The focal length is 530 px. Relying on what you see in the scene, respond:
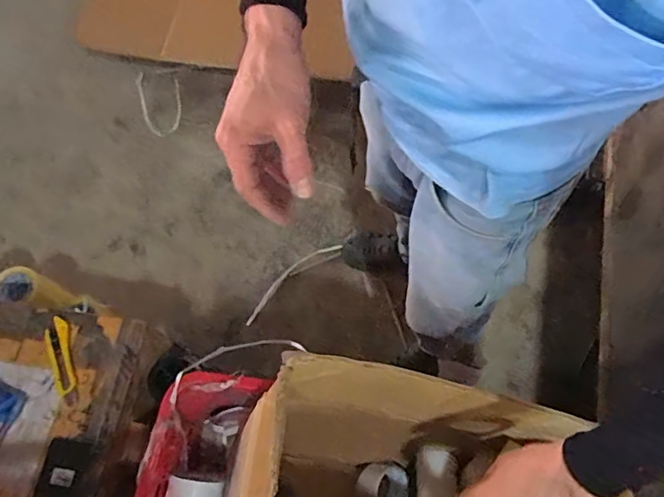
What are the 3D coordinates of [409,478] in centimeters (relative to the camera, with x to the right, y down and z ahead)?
(13.0, 38.4, 84.6)

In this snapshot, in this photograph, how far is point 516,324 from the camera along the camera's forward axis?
1282mm

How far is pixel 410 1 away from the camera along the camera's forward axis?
360mm

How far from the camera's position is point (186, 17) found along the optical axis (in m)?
1.647

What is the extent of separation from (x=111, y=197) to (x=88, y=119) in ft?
1.320

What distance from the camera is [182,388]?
0.748 meters

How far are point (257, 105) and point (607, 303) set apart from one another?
0.902 meters

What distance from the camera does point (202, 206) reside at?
1516mm

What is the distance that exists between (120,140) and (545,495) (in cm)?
150.7

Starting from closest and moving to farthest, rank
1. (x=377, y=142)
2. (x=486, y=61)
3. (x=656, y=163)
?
(x=486, y=61) → (x=377, y=142) → (x=656, y=163)

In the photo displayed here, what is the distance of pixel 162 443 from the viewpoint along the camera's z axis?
0.723 m

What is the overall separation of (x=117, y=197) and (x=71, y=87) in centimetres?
54.1

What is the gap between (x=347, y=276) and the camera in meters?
1.397

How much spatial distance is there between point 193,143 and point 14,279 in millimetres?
657

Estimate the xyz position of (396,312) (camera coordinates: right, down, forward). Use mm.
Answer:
(171, 172, 1368)

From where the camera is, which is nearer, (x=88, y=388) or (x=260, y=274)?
(x=88, y=388)

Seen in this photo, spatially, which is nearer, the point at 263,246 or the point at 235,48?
the point at 263,246

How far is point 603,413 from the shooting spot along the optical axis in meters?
0.912

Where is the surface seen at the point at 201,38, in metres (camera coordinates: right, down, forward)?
(-0.390, -0.624, 1.691)

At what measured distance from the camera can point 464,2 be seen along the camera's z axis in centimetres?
31.5

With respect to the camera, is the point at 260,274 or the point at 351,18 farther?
the point at 260,274

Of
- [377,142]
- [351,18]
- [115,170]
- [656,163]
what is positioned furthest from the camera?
[115,170]

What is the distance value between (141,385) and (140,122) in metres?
0.964
